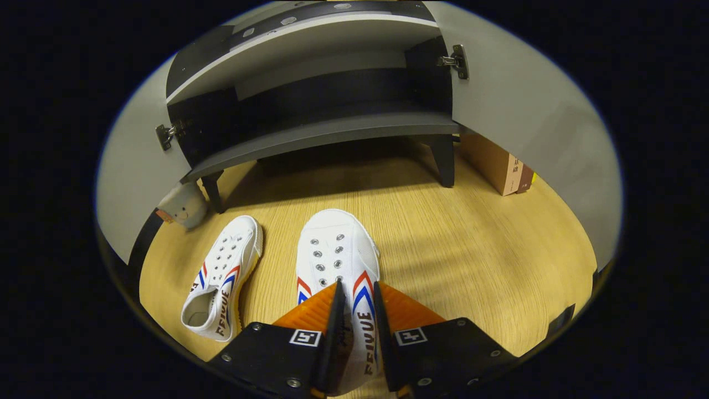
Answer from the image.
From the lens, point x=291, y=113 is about 15 in away.
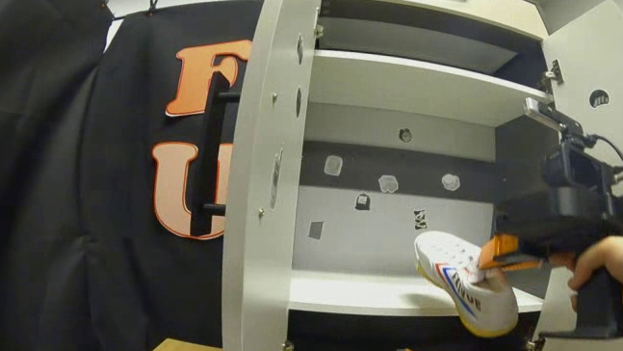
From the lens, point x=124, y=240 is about 35 in away.
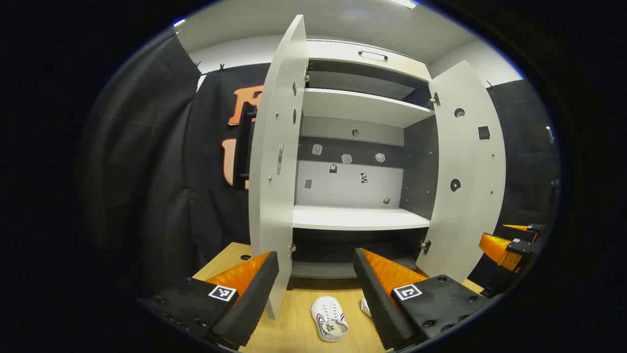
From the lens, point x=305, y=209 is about 24 in away.
